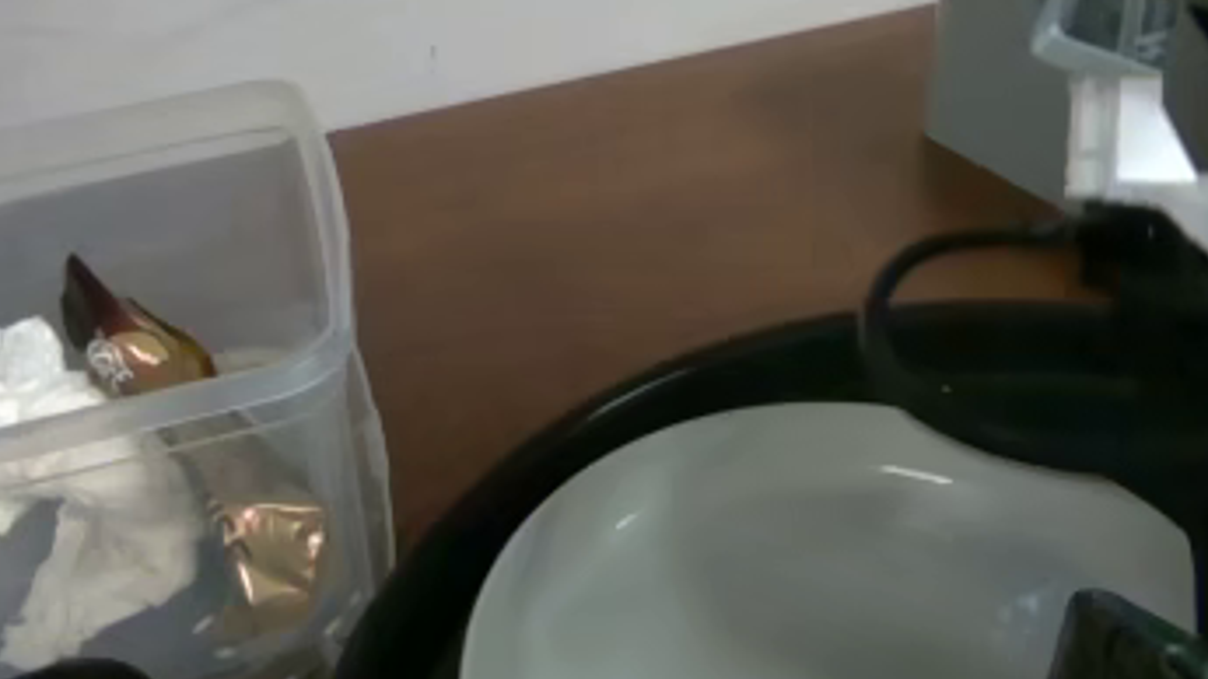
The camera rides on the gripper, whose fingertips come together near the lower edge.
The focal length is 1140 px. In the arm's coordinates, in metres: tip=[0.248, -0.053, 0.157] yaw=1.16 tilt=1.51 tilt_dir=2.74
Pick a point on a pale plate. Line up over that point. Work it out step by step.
Pale plate: pixel (772, 607)
Spot straight below the gripper: below the image
Error right in the image ≈ 0.053 m
Error up in the image ≈ 0.152 m
Image right, in the arm's axes = (cos(yaw), sin(yaw)) = (cos(1.16), sin(1.16)) = (0.399, 0.917)
Image up, in the arm's axes = (-sin(yaw), cos(yaw)) = (-0.917, 0.399)
Move = error right * image right + error up * image up = 0.053 * (0.399, 0.917) + 0.152 * (-0.917, 0.399) = (-0.118, 0.109) m
New position = tip + move = (0.248, -0.053) + (-0.118, 0.109) = (0.130, 0.056) m
Length of the move = sqrt((-0.118)^2 + 0.109^2) = 0.161 m
Already lined up (within 0.02 m)? 0.161 >= 0.02, so no
